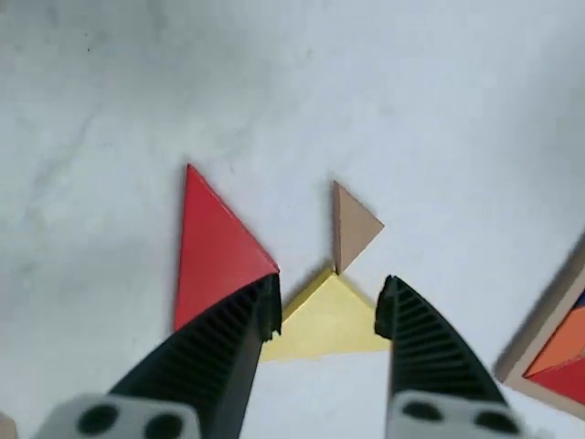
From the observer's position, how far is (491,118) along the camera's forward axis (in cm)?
21.0

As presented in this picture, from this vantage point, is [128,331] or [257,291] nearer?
[257,291]

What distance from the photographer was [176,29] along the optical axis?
0.168 meters

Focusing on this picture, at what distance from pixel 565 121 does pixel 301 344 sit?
0.616 ft

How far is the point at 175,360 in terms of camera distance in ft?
0.296

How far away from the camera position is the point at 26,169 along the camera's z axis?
0.569 feet

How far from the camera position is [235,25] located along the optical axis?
17.2cm

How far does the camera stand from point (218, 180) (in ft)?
0.625

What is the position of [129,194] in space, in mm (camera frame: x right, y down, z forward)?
(-78, -12, 186)

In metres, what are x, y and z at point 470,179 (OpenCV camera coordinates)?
(0.090, -0.021, 0.220)

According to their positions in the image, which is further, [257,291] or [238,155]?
[238,155]

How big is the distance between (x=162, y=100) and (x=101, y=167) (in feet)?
0.132

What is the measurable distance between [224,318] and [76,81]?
124mm

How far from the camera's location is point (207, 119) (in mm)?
181

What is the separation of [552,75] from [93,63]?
0.709 feet

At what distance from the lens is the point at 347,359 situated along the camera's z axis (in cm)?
24.6

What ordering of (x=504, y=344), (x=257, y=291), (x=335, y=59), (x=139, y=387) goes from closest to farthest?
(x=139, y=387) → (x=257, y=291) → (x=335, y=59) → (x=504, y=344)

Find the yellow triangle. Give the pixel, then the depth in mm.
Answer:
[324,332], 234 mm
